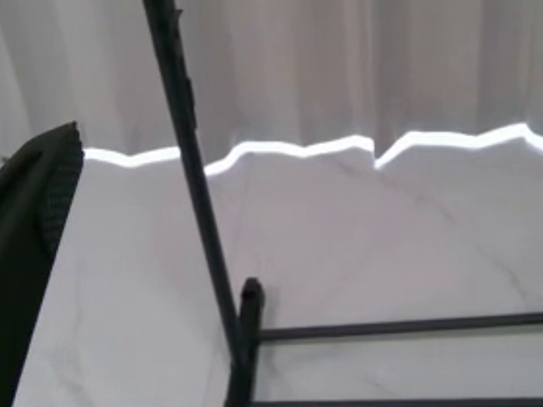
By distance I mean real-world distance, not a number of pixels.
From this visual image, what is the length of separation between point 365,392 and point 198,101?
0.806m

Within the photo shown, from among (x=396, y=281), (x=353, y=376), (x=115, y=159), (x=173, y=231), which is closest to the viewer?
(x=353, y=376)

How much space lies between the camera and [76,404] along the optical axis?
101.2 cm

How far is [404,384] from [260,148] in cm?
76.2

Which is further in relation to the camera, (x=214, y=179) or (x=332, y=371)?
(x=214, y=179)

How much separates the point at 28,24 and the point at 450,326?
1140 mm

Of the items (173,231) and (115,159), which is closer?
(173,231)

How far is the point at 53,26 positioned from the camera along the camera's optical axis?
4.813 feet

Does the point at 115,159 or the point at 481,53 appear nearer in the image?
the point at 481,53

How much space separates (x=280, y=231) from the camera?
1.314 metres

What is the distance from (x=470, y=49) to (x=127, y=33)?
2.580ft

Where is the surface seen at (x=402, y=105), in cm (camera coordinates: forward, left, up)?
(150.0, -31.6, 23.5)

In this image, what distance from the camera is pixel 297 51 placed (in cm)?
143.4

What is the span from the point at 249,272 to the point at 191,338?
186 millimetres

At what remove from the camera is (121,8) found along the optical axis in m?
1.408

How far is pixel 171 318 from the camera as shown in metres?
1.140

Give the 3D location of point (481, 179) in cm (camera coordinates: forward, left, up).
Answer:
(138.4, -46.5, 5.4)

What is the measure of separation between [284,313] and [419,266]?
27.4 cm

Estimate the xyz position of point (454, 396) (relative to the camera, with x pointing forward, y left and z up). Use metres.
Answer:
(0.950, -0.272, -0.285)

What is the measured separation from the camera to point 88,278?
1.248 meters

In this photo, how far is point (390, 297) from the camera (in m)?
1.133

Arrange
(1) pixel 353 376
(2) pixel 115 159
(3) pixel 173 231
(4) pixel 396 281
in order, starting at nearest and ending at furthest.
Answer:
(1) pixel 353 376
(4) pixel 396 281
(3) pixel 173 231
(2) pixel 115 159

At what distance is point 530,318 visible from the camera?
102.0cm
